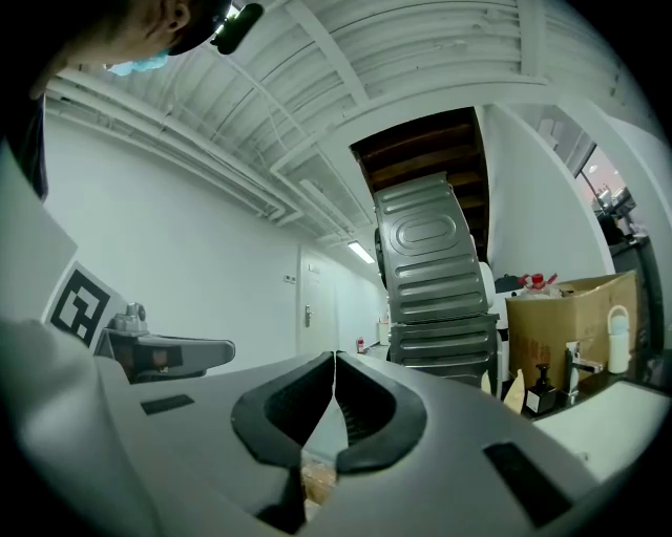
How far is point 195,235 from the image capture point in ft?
3.839

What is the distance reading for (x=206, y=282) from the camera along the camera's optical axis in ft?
3.975

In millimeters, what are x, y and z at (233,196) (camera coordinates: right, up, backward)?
(-1209, 881, -1558)

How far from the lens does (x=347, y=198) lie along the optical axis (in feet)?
7.003

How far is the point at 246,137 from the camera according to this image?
3.755 ft

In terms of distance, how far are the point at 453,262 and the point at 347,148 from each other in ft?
4.287

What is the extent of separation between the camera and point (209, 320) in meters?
1.170

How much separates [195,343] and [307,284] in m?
2.308

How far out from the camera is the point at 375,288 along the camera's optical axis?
525.7cm

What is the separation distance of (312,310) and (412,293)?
1897 millimetres

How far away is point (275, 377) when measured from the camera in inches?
2.74

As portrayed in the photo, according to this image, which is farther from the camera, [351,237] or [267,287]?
[351,237]

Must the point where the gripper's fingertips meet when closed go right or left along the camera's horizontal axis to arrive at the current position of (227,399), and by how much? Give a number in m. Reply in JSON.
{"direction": "left", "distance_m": 0.037}

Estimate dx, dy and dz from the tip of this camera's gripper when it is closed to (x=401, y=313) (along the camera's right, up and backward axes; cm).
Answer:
(32.4, -15.0, -62.8)

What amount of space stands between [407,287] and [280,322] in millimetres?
1631

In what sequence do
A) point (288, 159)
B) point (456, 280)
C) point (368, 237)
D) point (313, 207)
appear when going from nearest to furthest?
1. point (456, 280)
2. point (288, 159)
3. point (313, 207)
4. point (368, 237)

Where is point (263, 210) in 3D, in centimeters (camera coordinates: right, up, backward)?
(-90.3, 75.2, -175.7)

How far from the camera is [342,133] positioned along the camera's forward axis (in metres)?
1.082

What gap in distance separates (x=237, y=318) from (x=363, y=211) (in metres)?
2.032

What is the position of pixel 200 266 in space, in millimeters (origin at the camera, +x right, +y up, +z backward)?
(-1249, 45, -1179)

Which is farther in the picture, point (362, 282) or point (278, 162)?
point (362, 282)

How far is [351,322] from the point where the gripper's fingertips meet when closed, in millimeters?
3490

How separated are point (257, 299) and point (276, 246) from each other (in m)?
0.747

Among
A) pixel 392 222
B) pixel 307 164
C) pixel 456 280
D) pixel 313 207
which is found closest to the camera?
pixel 456 280

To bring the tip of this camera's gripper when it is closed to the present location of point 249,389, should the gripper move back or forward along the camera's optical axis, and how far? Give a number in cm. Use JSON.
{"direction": "back", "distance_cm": 5.3}

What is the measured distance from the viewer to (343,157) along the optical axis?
52.28 inches

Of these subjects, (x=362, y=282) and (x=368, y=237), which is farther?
(x=362, y=282)
